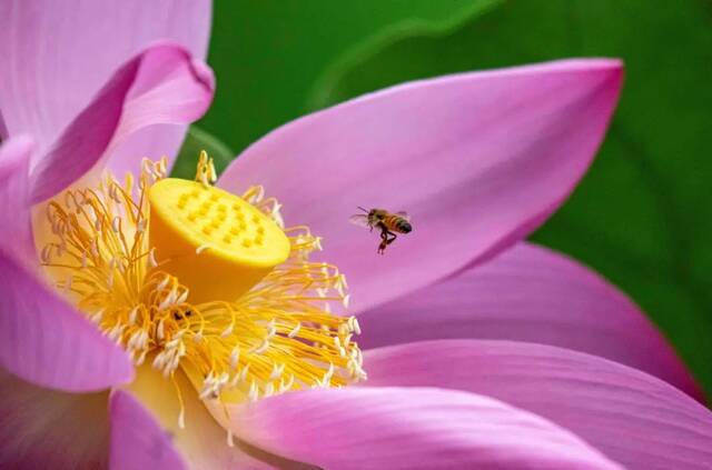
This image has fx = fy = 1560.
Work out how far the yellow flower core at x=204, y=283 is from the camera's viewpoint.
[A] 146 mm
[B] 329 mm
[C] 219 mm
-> [B] 329 mm
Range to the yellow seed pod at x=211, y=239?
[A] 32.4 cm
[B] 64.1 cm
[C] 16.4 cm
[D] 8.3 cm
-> [A] 32.4 cm
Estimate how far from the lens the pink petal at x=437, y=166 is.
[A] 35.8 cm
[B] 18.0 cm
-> [A] 35.8 cm
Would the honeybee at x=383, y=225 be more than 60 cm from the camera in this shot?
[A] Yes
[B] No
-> [B] No
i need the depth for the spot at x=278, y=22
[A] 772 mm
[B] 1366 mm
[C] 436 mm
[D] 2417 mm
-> [C] 436 mm
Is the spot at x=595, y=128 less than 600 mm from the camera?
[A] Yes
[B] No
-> [A] Yes
